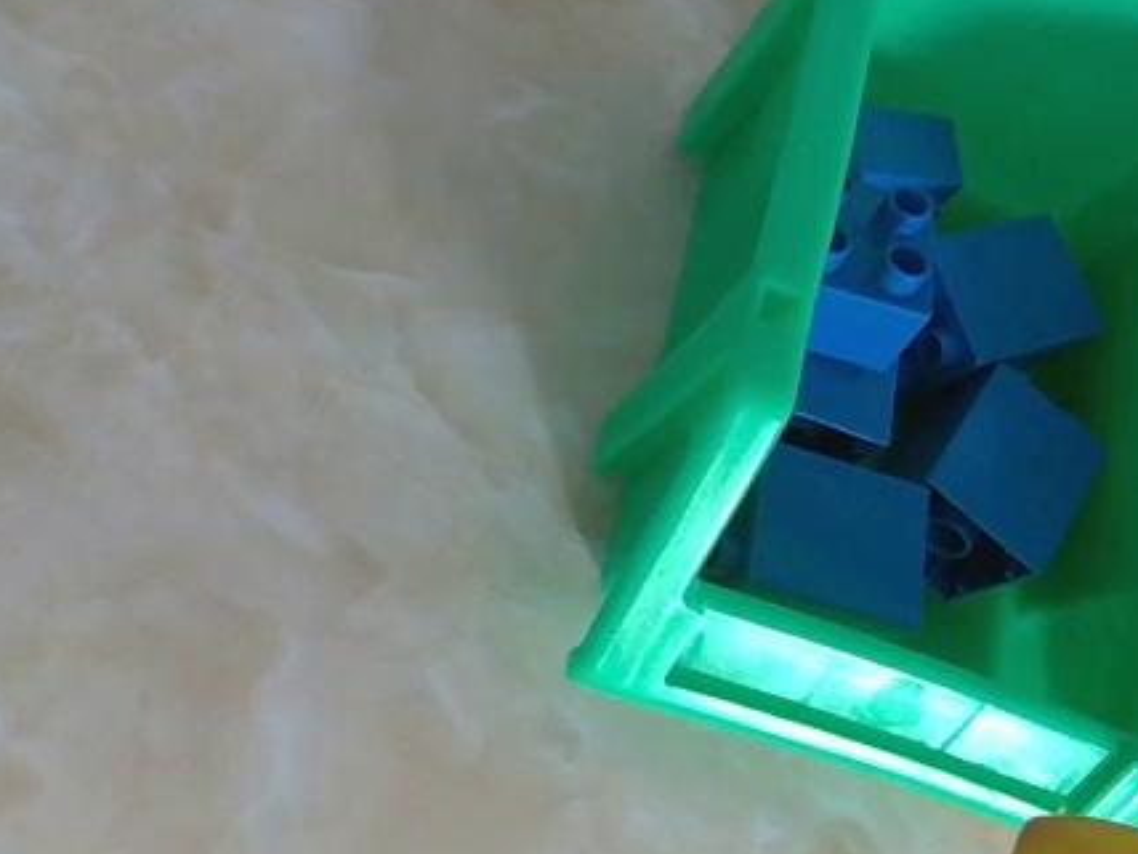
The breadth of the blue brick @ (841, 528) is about 1.4 inches.
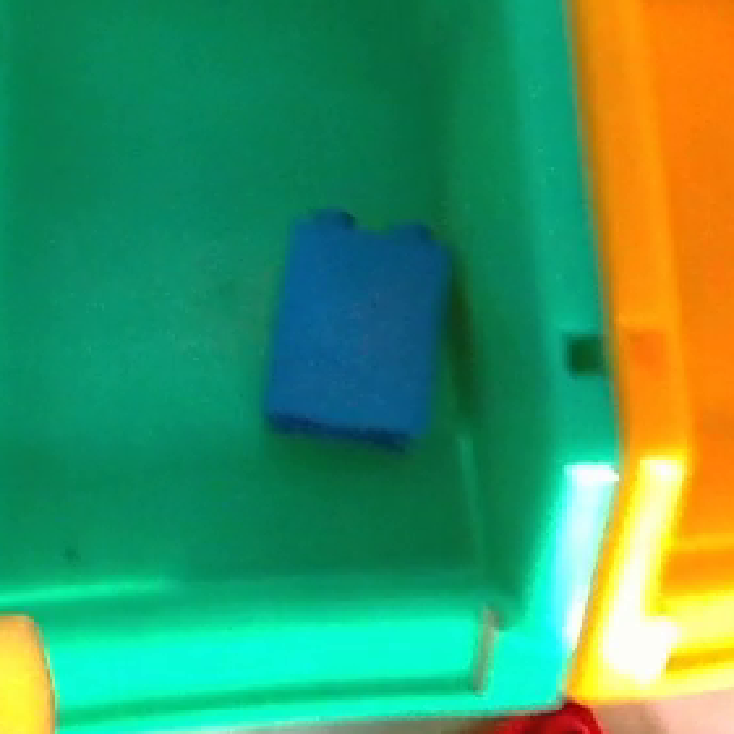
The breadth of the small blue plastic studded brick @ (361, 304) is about 1.2 inches.
